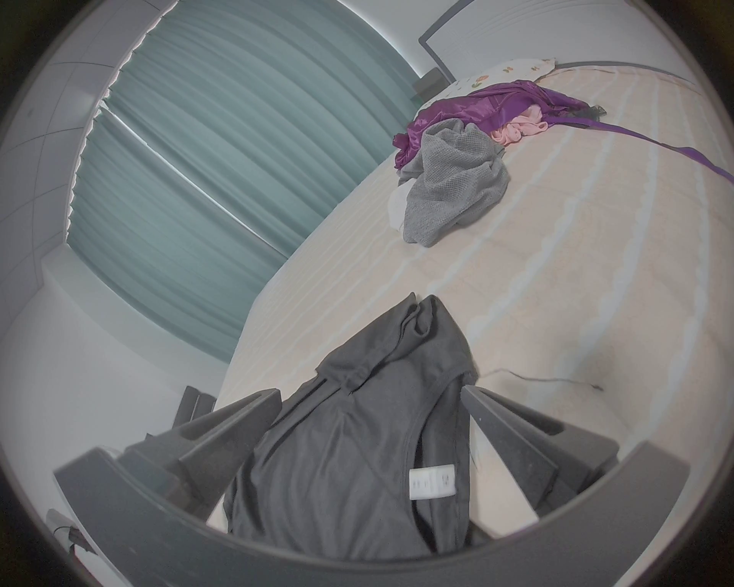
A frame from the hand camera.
**Please tell me the depth of pixel (338,219) as seen from the camera.
[A] 82.1 cm [B] 43.2 cm**
A

**distance from camera to pixel (225,344)?
[A] 618.5 cm [B] 1121.1 cm [C] 341.2 cm [D] 188.3 cm**
D

**Farther one, pixel (532,329) or pixel (211,169)?
[A] pixel (211,169) [B] pixel (532,329)**
A

**Measure pixel (357,419) to pixel (338,219), straight line.
[A] 78.5 cm [B] 50.9 cm**
A

**How far from the camera would you say pixel (357,419) is?
[A] 12.0 cm [B] 7.5 cm [C] 4.7 cm [D] 19.1 cm**
D

**Please compare pixel (191,276) and pixel (523,252) and say which is nearer to the camera.
[A] pixel (523,252) [B] pixel (191,276)**
A

